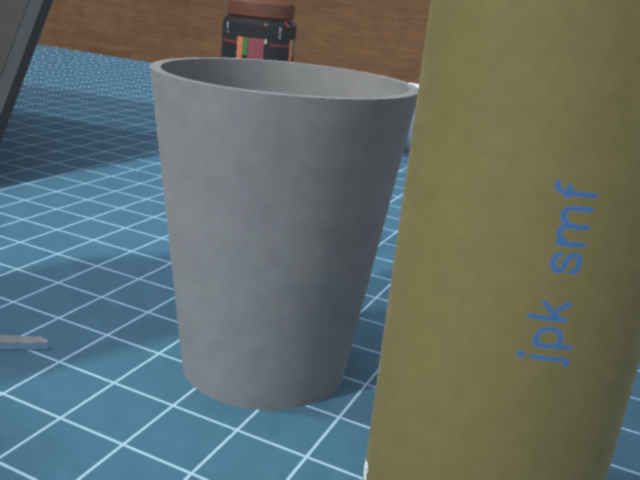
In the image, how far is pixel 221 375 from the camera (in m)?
0.217

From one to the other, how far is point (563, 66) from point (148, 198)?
1.094 ft

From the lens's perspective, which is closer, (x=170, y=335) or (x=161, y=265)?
(x=170, y=335)

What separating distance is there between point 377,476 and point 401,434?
16 millimetres

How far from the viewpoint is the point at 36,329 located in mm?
254

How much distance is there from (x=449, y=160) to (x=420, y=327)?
0.033m

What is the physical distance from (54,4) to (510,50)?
12.814 feet

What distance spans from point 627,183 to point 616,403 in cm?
4.6

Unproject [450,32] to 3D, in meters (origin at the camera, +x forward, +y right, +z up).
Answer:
(0.121, 0.022, 0.036)

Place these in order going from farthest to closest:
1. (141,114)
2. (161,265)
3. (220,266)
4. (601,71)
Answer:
(141,114) → (161,265) → (220,266) → (601,71)

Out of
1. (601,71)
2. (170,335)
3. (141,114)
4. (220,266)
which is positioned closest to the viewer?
(601,71)

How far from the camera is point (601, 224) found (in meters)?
0.116

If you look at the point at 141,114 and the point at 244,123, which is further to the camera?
the point at 141,114

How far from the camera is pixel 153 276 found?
1.010 feet

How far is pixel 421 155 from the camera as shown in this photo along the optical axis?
13.1cm

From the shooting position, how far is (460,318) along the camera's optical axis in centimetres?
12.8

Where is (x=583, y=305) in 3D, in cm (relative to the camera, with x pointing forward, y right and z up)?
(12.1, 4.6, -1.1)

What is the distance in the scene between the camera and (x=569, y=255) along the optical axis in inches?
4.64

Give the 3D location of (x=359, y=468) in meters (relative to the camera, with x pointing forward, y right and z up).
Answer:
(0.198, 0.011, -0.065)

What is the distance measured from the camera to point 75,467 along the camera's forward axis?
187 mm

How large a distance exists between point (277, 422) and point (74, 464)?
2.34 inches

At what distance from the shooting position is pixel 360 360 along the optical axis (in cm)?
25.6

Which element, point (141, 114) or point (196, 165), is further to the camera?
point (141, 114)
